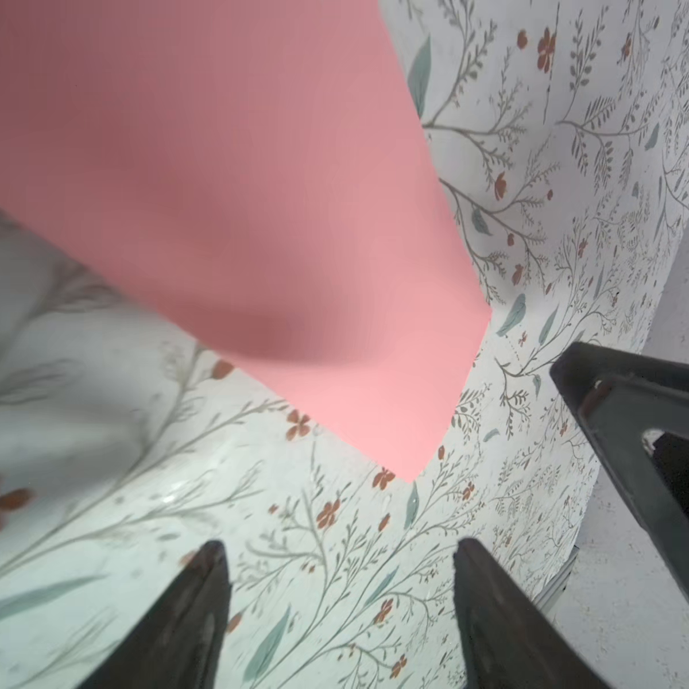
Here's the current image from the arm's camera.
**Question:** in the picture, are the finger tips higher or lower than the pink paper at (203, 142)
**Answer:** Lower.

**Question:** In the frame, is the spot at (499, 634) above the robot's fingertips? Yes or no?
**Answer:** No.

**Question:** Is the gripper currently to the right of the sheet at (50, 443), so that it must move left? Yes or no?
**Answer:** Yes.

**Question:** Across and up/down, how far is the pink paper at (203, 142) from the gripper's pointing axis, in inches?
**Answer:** Left 1.3 inches / up 3.4 inches.

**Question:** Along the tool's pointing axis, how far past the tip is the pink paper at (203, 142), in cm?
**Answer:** 4.2 centimetres.

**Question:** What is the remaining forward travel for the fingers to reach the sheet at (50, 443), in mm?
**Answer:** 9 millimetres.

